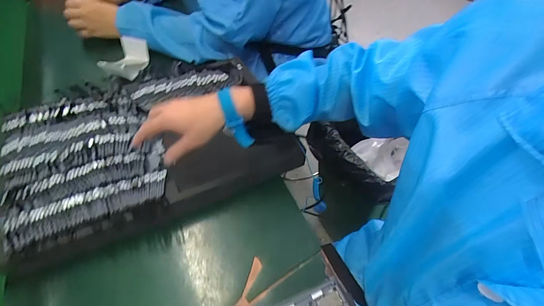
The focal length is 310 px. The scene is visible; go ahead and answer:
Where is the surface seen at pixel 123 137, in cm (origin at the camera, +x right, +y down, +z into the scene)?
(-24.1, -2.5, 52.2)

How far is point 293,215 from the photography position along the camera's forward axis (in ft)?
1.569

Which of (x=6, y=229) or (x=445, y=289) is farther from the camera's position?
(x=6, y=229)

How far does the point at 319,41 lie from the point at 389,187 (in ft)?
1.582

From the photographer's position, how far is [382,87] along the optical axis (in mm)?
380

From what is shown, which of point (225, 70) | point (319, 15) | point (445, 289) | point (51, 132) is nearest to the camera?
point (445, 289)

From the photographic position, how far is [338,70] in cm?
43.2

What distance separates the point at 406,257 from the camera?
0.338m

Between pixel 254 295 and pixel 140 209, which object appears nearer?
pixel 254 295

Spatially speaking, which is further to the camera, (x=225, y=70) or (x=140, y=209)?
(x=225, y=70)

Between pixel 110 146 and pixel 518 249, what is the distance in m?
0.523

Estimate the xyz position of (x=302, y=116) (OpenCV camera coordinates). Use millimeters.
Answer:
(46, -52, 449)

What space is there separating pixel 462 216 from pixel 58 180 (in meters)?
0.500

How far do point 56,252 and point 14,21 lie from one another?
66.6cm

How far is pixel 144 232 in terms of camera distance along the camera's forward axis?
0.447 meters

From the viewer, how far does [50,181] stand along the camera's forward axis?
0.446 meters

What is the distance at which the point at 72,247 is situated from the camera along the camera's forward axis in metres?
0.413

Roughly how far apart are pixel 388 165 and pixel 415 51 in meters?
0.659

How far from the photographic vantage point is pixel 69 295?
0.419m

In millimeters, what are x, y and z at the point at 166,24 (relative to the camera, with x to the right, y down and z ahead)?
(-233, -285, 716)

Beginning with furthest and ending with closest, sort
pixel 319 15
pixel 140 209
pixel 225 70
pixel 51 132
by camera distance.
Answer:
1. pixel 319 15
2. pixel 225 70
3. pixel 51 132
4. pixel 140 209

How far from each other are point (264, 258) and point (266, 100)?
0.221 meters

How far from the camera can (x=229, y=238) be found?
1.488 feet
